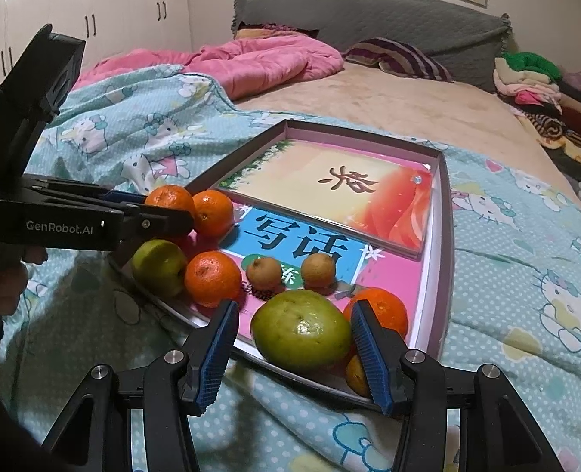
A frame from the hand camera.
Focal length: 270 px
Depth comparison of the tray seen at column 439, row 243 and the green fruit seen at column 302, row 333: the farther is the tray.
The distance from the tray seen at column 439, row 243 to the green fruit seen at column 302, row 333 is 6 inches.
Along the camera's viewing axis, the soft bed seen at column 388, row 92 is 27 inches out.
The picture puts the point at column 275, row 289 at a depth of 7 inches.
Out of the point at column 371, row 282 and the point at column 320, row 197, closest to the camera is the point at column 371, row 282.
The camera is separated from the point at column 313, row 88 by 27 inches.
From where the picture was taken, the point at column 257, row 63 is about 26 inches away.
